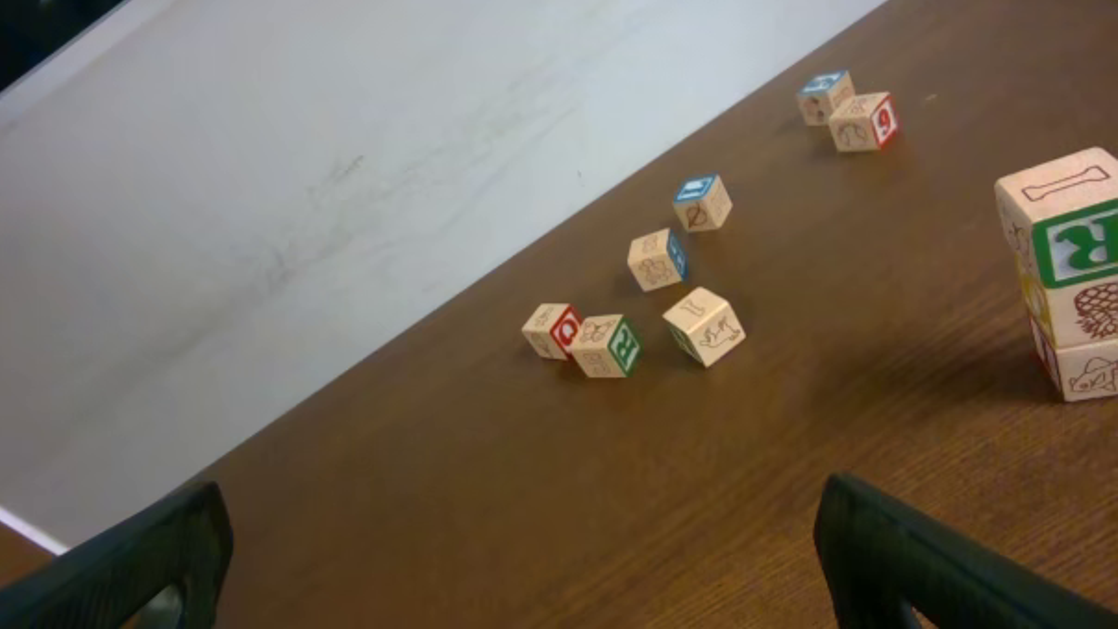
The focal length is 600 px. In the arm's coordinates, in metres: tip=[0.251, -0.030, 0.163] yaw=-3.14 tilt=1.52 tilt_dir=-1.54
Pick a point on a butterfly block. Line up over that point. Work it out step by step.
Butterfly block: pixel (704, 324)
Where the gripper would land: below the picture
Gap right in the picture ≈ 0.029 m
Gap up in the picture ≈ 0.223 m
Picture right, in the arm's axes = (cos(yaw), sin(yaw)) = (cos(-3.14), sin(-3.14)) = (-1.000, -0.002)
Picture up, in the arm's axes = (-sin(yaw), cos(yaw)) = (0.002, -1.000)
Move = gap right * picture right + gap up * picture up = 0.029 * (-1.000, -0.002) + 0.223 * (0.002, -1.000) = (-0.029, -0.223) m
Target = tip + move = (0.251, -0.030) + (-0.029, -0.223) = (0.222, -0.253) m
Length of the move = sqrt((-0.029)^2 + (-0.223)^2) = 0.225 m
Lined up to begin with (within 0.02 m)? 0.225 >= 0.02, so no
